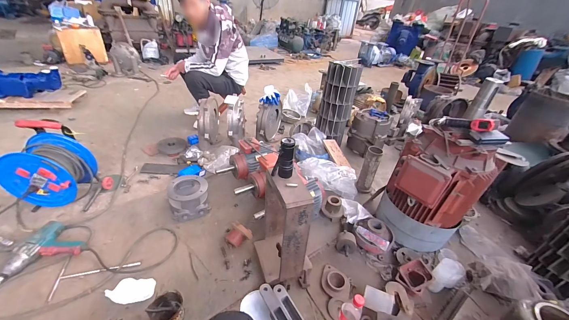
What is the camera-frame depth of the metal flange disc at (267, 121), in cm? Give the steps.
Edges: (270, 104), (267, 141)
Actual size across the line of sight ~ 27.4 cm
Size in the image = sqrt((270 - 267)**2 + (141 - 104)**2) = 37 px
Focal length ~ 240 px
Depth = focal length * actual size / size in the image = 240 * 27.4 / 37 = 177.7 cm
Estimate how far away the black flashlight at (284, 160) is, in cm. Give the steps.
Edges: (292, 137), (280, 177)
Actual size across the line of sight ~ 14.1 cm
Size in the image = sqrt((292 - 280)**2 + (177 - 137)**2) = 42 px
Depth = focal length * actual size / size in the image = 240 * 14.1 / 42 = 80.6 cm
